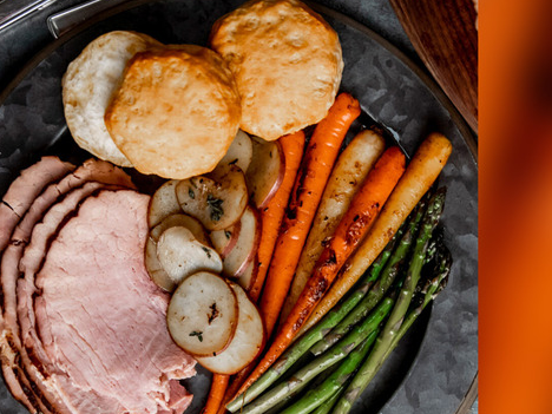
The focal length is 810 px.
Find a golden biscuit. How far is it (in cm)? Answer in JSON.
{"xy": [175, 111], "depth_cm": 41.5}
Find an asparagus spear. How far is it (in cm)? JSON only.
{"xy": [392, 320], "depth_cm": 46.7}
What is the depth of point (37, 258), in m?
0.464
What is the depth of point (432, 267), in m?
0.470
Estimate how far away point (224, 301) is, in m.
0.451
